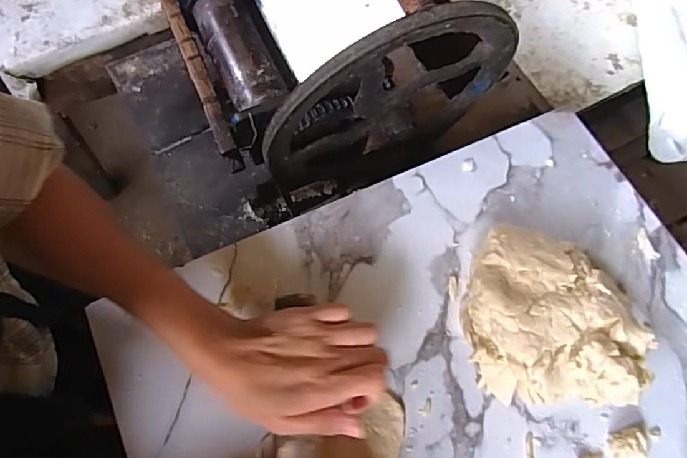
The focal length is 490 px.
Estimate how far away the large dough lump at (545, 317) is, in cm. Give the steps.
Opposite edges: (463, 334), (654, 334)
Actual size ≈ 14.6 cm
Size in pixels = 654 - 463 = 191 px
Depth = focal length × actual size / size in pixels = 490 × 14.6 / 191 = 37.5 cm
